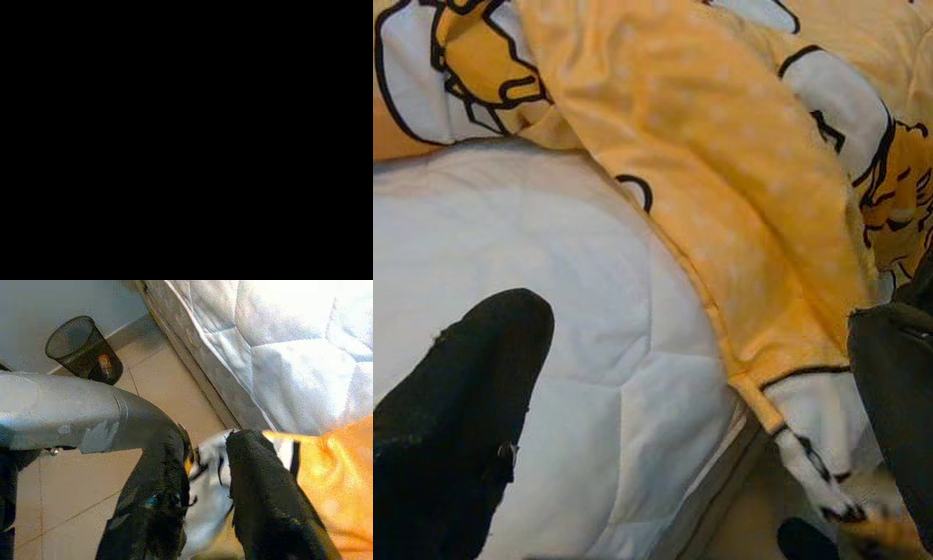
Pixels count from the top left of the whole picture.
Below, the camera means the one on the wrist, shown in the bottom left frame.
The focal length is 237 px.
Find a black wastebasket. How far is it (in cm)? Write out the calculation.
Location: (84, 347)
Endpoints: (67, 369), (107, 341)
Span in pixels = √((107 - 67)² + (369 - 341)²) = 49 px
Actual span ≈ 20.5 cm
Distance from the camera = focal length × actual span / span in pixels = 237 × 20.5 / 49 = 99.2 cm
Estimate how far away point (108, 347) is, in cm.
100.2
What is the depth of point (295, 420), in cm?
23.1
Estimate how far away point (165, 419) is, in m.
0.439
